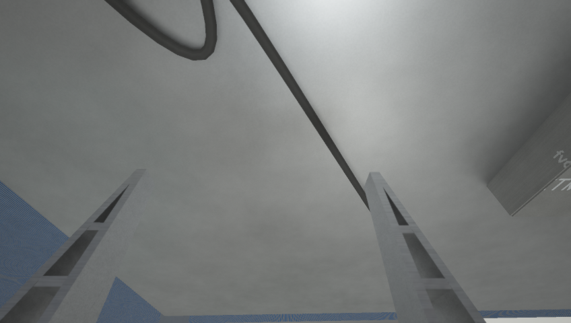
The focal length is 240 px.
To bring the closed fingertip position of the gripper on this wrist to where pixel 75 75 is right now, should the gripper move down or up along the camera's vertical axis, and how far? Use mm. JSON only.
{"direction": "up", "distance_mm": 55}

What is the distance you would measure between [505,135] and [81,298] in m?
0.24

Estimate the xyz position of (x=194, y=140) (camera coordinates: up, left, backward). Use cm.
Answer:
(1.4, 6.3, -16.8)

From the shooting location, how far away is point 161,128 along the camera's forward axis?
161 mm

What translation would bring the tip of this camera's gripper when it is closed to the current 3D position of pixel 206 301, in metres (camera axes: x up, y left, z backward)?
(-0.223, 0.118, -0.289)

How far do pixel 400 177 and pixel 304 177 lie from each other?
0.256 feet

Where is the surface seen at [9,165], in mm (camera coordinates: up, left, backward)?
(-3, 206, -181)

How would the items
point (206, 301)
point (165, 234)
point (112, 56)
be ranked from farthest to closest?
point (206, 301) > point (165, 234) > point (112, 56)

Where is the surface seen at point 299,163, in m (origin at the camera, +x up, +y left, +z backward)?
(-0.002, -0.010, -0.185)

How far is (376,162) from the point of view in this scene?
0.607 feet

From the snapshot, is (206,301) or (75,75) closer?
(75,75)

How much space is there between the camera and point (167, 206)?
0.22 m

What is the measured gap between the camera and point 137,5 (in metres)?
0.11

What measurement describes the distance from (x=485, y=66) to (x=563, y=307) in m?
0.60

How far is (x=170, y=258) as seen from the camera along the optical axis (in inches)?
11.46

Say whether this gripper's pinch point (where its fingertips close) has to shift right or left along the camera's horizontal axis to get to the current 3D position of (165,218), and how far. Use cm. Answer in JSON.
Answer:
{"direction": "left", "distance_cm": 10.2}

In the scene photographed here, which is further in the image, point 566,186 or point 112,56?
point 566,186

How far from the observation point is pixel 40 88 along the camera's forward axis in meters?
0.14

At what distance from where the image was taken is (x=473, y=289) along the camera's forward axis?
1.235 feet

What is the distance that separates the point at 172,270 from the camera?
31.5 cm

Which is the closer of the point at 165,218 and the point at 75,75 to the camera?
the point at 75,75

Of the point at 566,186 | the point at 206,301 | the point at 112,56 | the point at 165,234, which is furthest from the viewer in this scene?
the point at 206,301

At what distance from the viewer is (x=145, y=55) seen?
0.421 ft

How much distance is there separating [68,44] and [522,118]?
10.60 inches

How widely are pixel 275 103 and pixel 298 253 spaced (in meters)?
0.20

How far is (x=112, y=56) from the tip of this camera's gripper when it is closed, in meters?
0.10

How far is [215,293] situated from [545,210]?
395 millimetres
